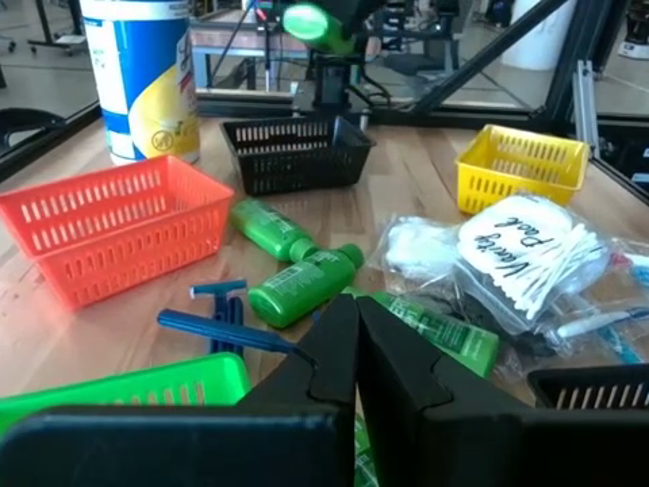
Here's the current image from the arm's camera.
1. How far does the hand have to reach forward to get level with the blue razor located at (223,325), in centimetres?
It's 15.3 cm.
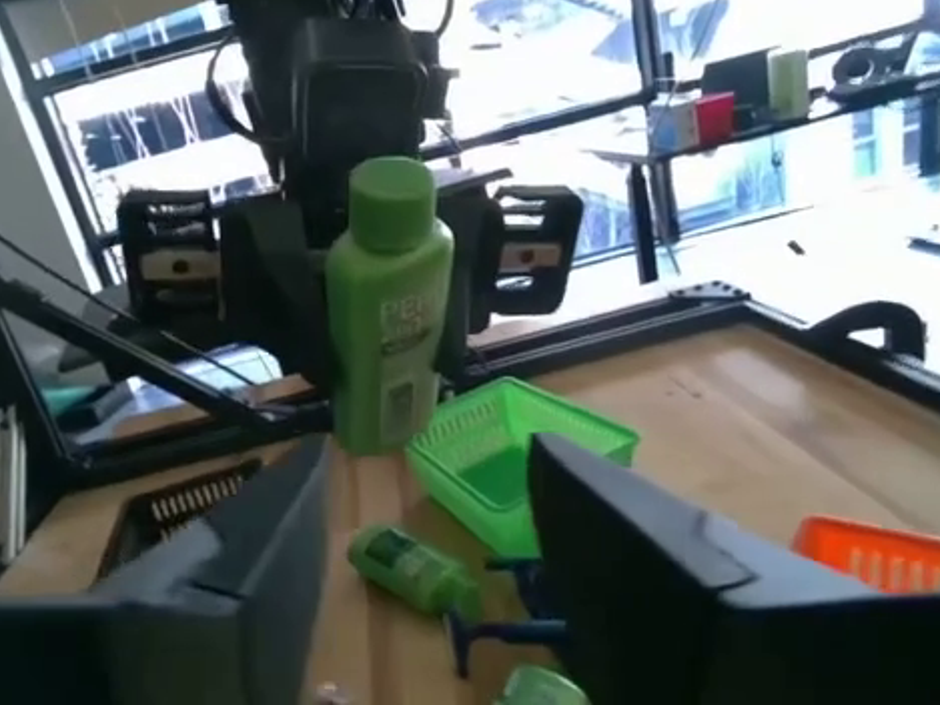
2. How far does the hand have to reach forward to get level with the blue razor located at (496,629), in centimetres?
It's 16.5 cm.
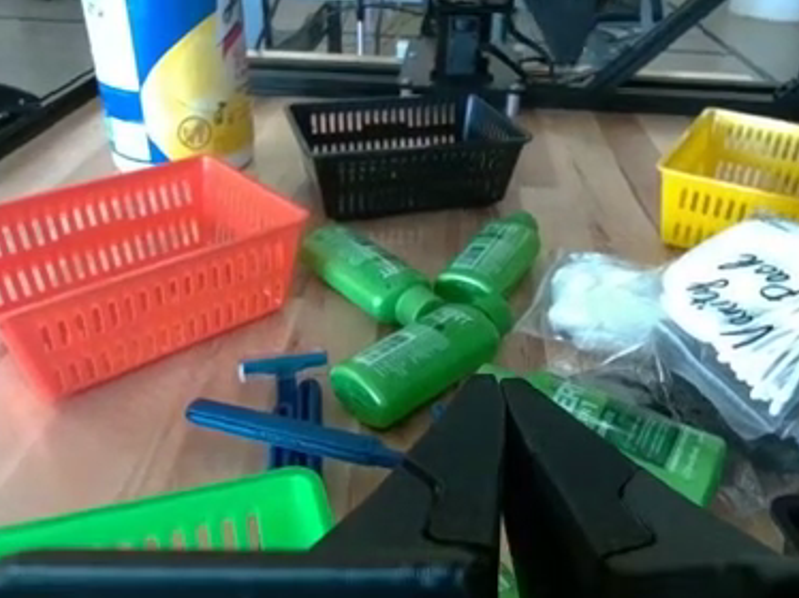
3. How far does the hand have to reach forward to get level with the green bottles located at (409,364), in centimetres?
It's 18.6 cm.
